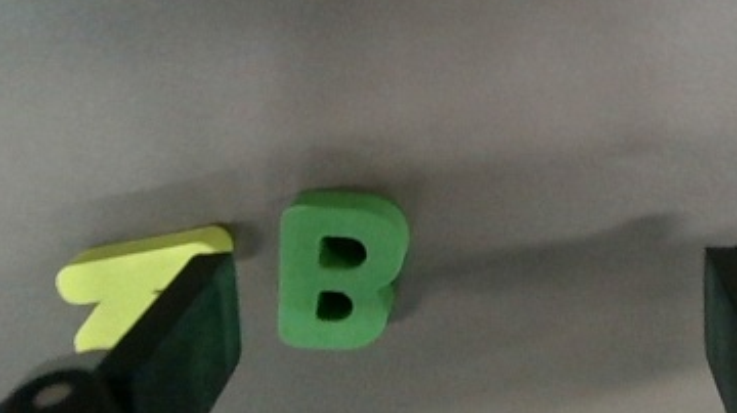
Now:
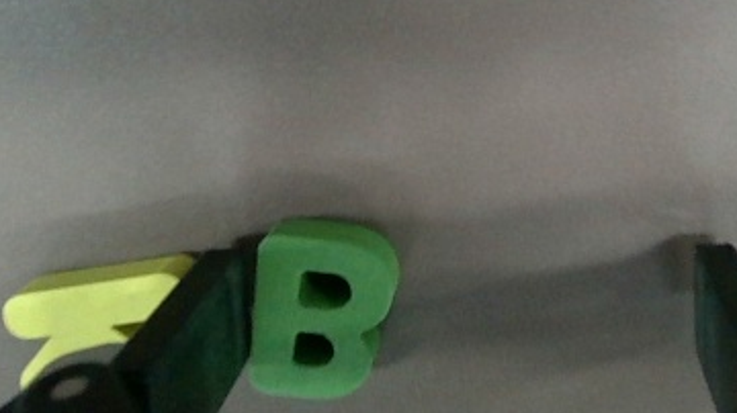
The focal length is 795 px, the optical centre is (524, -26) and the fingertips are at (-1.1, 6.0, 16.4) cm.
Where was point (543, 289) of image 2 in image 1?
[540, 246]
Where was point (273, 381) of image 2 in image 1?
[300, 335]
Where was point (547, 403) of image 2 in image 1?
[548, 350]
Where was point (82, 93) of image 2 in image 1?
[117, 83]
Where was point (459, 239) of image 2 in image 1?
[462, 202]
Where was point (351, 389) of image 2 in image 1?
[369, 340]
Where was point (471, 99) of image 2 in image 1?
[467, 76]
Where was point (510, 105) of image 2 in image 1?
[503, 81]
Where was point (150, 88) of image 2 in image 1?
[178, 77]
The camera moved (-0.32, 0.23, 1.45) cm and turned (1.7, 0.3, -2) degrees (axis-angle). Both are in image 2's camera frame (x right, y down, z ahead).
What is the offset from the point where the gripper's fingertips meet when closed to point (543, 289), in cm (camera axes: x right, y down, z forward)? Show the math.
Same point in image 1: (540, 246)
Lens distortion: small
Without the rotation = (540, 246) rotated by (-1.7, -0.3, 2) degrees = (526, 273)
Parallax in x = 526 − 543 = -17 px
Pixels from centre = 526 − 524 = 2 px
Depth = (focal length × move right − pixels from centre × move ahead) / parallax = (795 × (-0.32) − 2 × 1.45) / (-17) = (-254.4 − 2.9) / (-17) = -257.3 / (-17) = 15.1 cm
Right of the camera = (x − centre x) × depth / focal length = (543 − 524) × 15.1 / 795 = 0.4 cm
Down from the camera = (y − centre y) × depth / focal length = (289 − (-26)) × 15.1 / 795 = 6.0 cm
From the fingertips = (right, down, depth) − fingertips = (0.4, 6.0, 15.1) − (-1.1, 6.0, 16.4) = (1.5, 0.0, -1.3) cm
Is that point where the fingertips would close? yes
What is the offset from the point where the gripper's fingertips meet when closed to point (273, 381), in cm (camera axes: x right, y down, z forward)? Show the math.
Same point in image 1: (300, 335)
Lens distortion: small
Without the rotation = (300, 335) rotated by (-1.7, -0.3, 2) degrees = (279, 356)
Parallax in y = 356 − 381 = -25 px
Pixels from centre = 356 − (-26) = 382 px
Depth = (focal length × move down − pixels from centre × move ahead) / parallax = (795 × 0.23 − 382 × 1.45) / (-25) = (182.85 − 553.9) / (-25) = -371.05 / (-25) = 14.8 cm
Right of the camera = (x − centre x) × depth / focal length = (273 − 524) × 14.8 / 795 = -4.7 cm
Down from the camera = (y − centre y) × depth / focal length = (381 − (-26)) × 14.8 / 795 = 7.6 cm
From the fingertips = (right, down, depth) − fingertips = (-4.7, 7.6, 14.8) − (-1.1, 6.0, 16.4) = (-3.6, 1.6, -1.6) cm
Is that point where the fingertips would close? maybe
